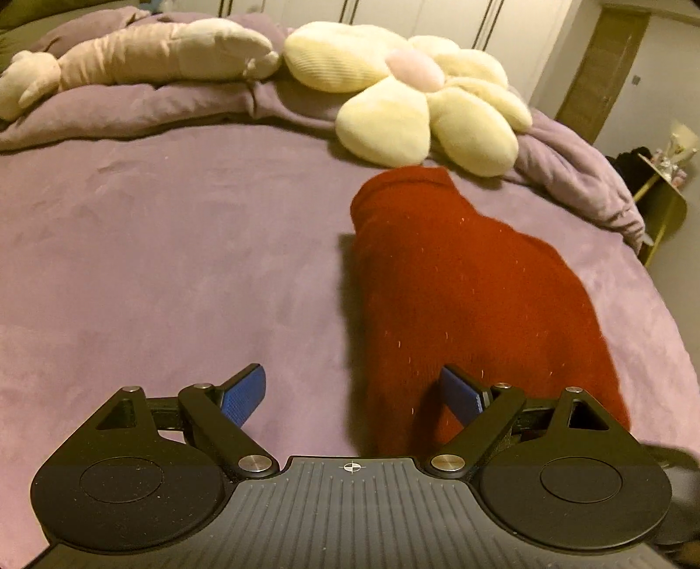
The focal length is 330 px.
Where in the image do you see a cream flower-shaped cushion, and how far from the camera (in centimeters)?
(419, 92), 51.9 centimeters

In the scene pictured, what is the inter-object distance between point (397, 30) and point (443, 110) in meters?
1.529

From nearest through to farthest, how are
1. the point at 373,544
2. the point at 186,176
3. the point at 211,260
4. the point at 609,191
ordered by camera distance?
the point at 373,544 < the point at 211,260 < the point at 186,176 < the point at 609,191

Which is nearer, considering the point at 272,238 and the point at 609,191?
the point at 272,238

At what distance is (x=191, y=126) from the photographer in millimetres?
456

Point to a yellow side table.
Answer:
[660, 210]

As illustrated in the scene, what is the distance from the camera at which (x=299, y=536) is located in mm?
42

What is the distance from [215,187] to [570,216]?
0.652 meters

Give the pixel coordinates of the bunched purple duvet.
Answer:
[131,105]

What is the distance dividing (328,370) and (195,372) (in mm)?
100

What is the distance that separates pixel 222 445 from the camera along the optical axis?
2.65 inches

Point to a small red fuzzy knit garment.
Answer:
(463, 298)

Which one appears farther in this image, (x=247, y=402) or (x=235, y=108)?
(x=235, y=108)

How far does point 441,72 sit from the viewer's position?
0.564 m

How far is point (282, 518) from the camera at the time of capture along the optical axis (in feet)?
0.152

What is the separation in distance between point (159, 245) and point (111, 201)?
117 millimetres

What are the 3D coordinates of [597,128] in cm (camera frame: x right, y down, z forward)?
(231.5, -150.9, 214.1)

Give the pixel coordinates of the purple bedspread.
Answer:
(153, 272)

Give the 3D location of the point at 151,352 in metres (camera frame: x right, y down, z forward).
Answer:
(-0.151, 0.048, 0.213)

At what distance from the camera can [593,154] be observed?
22.08 inches

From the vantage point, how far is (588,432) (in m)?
0.061

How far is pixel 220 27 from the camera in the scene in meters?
0.376

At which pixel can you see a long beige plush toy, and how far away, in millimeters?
(145, 57), 380 millimeters
